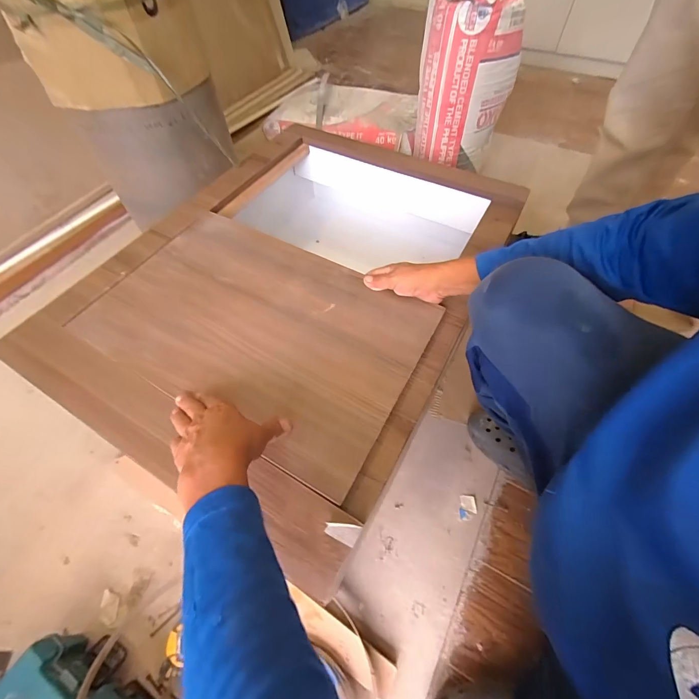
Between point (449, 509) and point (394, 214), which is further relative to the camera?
point (394, 214)

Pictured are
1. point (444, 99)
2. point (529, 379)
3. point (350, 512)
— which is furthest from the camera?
point (444, 99)

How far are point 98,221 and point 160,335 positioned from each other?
0.705m

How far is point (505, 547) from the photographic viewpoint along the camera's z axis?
633 millimetres

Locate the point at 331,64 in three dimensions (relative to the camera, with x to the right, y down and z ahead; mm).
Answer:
(-86, -1414, 1663)

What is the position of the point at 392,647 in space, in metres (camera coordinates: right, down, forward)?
(0.065, 0.441, 0.562)

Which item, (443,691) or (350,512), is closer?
(350,512)

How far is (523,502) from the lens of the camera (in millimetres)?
670

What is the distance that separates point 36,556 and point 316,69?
2014 mm

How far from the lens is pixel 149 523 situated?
0.666 meters

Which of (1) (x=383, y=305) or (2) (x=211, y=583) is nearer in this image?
(2) (x=211, y=583)

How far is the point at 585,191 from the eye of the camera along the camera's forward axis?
0.701 m

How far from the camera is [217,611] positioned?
0.777 ft

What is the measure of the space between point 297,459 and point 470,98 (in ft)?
3.107

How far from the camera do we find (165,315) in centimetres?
57.8

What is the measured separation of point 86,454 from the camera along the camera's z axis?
0.719 meters

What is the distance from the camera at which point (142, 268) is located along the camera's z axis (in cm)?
63.3

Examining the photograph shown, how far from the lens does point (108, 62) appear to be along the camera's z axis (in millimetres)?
631

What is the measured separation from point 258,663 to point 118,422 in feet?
1.253

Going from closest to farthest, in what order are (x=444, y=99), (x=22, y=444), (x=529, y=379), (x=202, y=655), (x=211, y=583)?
1. (x=202, y=655)
2. (x=211, y=583)
3. (x=529, y=379)
4. (x=22, y=444)
5. (x=444, y=99)

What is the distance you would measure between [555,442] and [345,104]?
1.198 m

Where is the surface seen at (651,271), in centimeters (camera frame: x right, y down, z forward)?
(30.0, -8.0, 34.7)

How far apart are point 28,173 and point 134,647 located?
46.25 inches
